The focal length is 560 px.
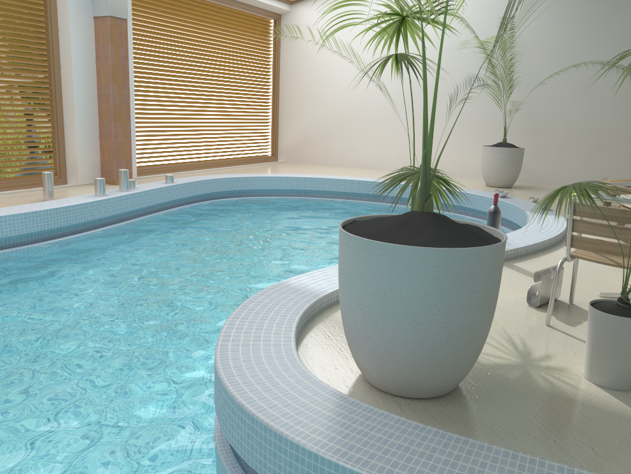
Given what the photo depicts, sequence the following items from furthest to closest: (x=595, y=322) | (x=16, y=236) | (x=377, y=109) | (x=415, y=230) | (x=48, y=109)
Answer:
(x=48, y=109) > (x=377, y=109) > (x=16, y=236) > (x=595, y=322) > (x=415, y=230)

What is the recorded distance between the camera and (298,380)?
7.13 feet

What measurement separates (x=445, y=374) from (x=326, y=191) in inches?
275

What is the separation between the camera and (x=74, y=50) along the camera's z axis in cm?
721

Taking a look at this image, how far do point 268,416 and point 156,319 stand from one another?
195cm

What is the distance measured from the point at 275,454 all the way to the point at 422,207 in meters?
1.07

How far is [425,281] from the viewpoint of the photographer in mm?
1982

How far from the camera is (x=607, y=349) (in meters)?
2.34

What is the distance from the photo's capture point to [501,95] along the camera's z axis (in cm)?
905

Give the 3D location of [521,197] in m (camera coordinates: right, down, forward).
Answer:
(2.93, -0.56, 8.03)

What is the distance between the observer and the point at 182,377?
9.44 ft

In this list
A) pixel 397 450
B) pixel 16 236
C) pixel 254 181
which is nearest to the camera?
pixel 397 450

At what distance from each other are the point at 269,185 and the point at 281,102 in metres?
3.73

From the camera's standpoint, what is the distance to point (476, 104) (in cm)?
1007

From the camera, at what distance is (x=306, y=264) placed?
5098mm

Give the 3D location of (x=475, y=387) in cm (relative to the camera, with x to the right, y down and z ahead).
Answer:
(66, 62, 235)

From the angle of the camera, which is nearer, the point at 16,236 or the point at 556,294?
the point at 556,294

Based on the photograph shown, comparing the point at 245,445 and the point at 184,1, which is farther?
the point at 184,1

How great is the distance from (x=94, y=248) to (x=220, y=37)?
6.34m

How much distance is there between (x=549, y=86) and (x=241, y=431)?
9.13m

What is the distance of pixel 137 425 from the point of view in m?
2.43

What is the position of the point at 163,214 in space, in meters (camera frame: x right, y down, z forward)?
(-1.94, -0.29, 7.18)

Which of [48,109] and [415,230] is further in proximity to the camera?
[48,109]
